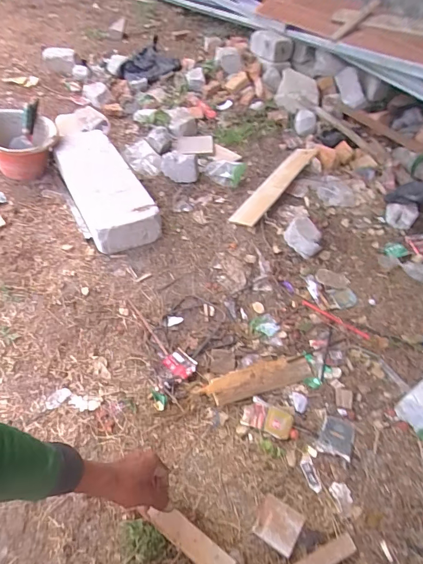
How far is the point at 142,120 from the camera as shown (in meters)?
1.66

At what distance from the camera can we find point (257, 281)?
3.550 feet

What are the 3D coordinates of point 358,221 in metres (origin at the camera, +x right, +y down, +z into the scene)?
(0.486, -0.199, 1.239)

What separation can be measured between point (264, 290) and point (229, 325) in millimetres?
162

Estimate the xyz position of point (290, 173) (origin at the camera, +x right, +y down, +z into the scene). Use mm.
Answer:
(281, -389, 1339)

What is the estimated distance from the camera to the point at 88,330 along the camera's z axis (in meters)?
0.93

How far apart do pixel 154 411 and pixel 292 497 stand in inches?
12.51

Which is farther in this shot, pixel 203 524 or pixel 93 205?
pixel 93 205

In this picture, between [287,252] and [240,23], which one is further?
[240,23]

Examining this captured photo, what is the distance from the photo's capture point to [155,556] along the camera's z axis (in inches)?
23.83

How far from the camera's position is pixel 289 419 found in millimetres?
808

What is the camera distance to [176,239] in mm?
1165

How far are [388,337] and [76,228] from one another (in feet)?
3.12

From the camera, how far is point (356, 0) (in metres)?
1.58

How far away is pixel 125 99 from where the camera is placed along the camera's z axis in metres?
1.86

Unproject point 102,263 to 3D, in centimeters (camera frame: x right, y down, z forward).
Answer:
(-31.5, -5.4, 107.8)

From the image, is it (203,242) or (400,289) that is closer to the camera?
(400,289)

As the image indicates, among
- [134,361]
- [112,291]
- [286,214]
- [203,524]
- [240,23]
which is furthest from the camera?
[240,23]

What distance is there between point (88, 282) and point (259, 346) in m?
0.49

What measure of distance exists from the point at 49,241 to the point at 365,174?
112.6 cm

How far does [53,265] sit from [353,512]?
3.045 feet

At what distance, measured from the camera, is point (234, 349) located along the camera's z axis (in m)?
0.92

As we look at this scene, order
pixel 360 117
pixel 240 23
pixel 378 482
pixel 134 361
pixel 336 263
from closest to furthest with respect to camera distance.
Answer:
pixel 378 482 → pixel 134 361 → pixel 336 263 → pixel 360 117 → pixel 240 23
